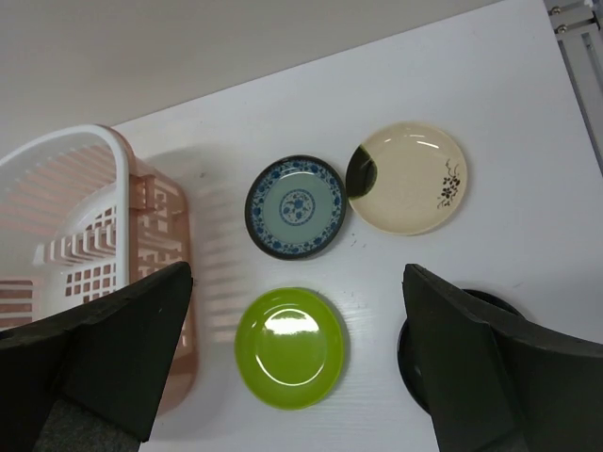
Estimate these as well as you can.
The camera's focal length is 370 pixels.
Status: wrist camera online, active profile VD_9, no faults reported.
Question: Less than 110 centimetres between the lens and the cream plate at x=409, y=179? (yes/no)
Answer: yes

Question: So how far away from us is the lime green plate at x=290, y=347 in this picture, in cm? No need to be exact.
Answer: Its depth is about 48 centimetres.

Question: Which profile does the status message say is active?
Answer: The active profile is VD_9.

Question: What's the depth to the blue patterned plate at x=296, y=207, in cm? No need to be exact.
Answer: 52 centimetres, roughly.

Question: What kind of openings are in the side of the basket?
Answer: Rows of narrow slots

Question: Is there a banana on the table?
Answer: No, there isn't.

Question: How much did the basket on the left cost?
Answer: The photo can't show what the basket cost.

